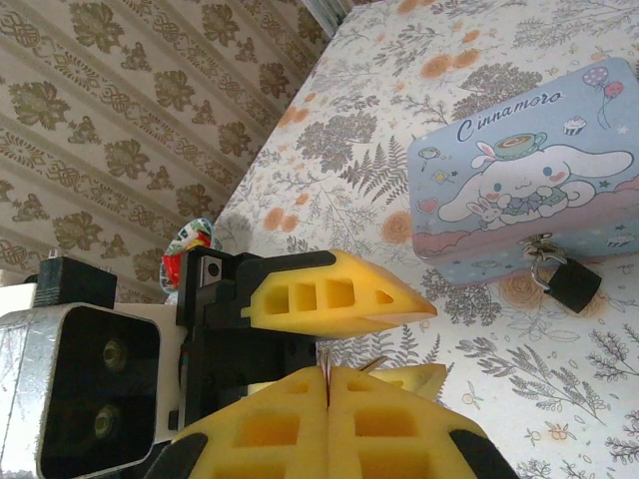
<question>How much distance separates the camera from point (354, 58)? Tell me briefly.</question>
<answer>Somewhere near 0.647 m.</answer>
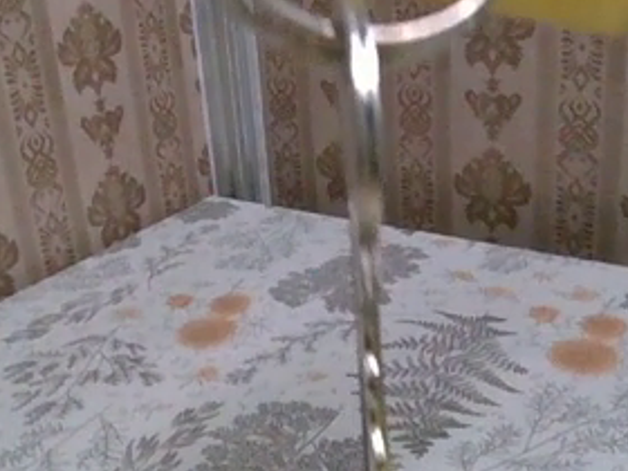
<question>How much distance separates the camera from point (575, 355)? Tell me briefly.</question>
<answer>Somewhere near 0.520 m.</answer>
